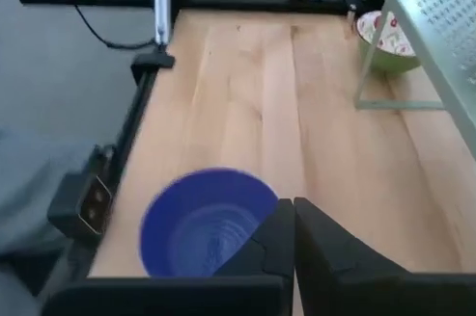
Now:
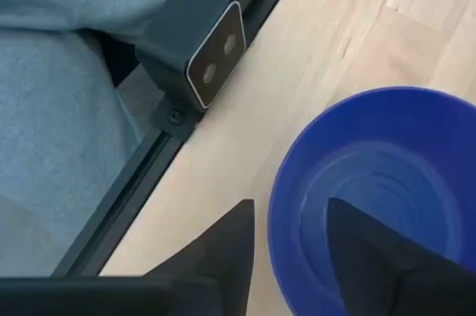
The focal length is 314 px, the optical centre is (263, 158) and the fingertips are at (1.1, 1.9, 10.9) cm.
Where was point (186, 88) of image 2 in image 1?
[82, 225]
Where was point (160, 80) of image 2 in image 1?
[66, 229]
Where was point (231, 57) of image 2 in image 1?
[103, 202]
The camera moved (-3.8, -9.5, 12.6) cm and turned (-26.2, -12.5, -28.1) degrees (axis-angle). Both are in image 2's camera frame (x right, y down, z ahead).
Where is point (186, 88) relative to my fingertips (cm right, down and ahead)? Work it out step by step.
Same point in image 1: (82, 225)
Lens distortion: small
Corrected for the turn = (82, 225) rotated by (26.2, 12.5, 28.1) degrees = (179, 9)
Shift in y = 9 - 88 = -79 px
Pixels from centre = 9 - 158 = -149 px
Depth = (focal length * move down - pixels from centre * move ahead) / shift = (314 * (-9.5) - (-149) * 12.6) / (-79) = (-2983 - (-1877.4)) / (-79) = -1105.6 / (-79) = 14.0 cm
Right of the camera = (x - centre x) * depth / focal length = (186 - 263) * 14.0 / 314 = -3.4 cm
Down from the camera = (y - centre y) * depth / focal length = (88 - 158) * 14.0 / 314 = -3.1 cm
Offset = (right, down, depth) - fingertips = (-3.4, -3.1, 14.0) - (1.1, 1.9, 10.9) = (-4.5, -5.0, 3.1) cm
Would the fingertips close on that exact spot? no
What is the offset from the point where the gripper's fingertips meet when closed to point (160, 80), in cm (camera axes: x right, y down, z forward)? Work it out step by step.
Same point in image 1: (66, 229)
Lens distortion: small
Corrected for the turn = (66, 229) rotated by (26.2, 12.5, 28.1) degrees = (165, 6)
Shift in y = 6 - 80 = -74 px
Pixels from centre = 6 - 158 = -152 px
Depth = (focal length * move down - pixels from centre * move ahead) / shift = (314 * (-9.5) - (-152) * 12.6) / (-74) = (-2983 - (-1915.2)) / (-74) = -1067.8 / (-74) = 14.4 cm
Right of the camera = (x - centre x) * depth / focal length = (160 - 263) * 14.4 / 314 = -4.7 cm
Down from the camera = (y - centre y) * depth / focal length = (80 - 158) * 14.4 / 314 = -3.6 cm
Offset = (right, down, depth) - fingertips = (-4.7, -3.6, 14.4) - (1.1, 1.9, 10.9) = (-5.8, -5.5, 3.5) cm
Would the fingertips close on that exact spot? no
